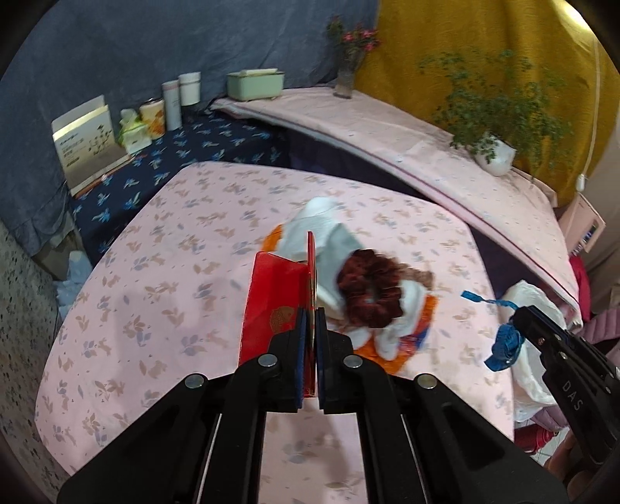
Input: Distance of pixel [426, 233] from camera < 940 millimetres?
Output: yes
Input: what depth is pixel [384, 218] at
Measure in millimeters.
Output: 423 millimetres
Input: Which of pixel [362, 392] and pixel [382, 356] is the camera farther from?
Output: pixel [382, 356]
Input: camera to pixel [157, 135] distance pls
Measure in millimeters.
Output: 623 millimetres
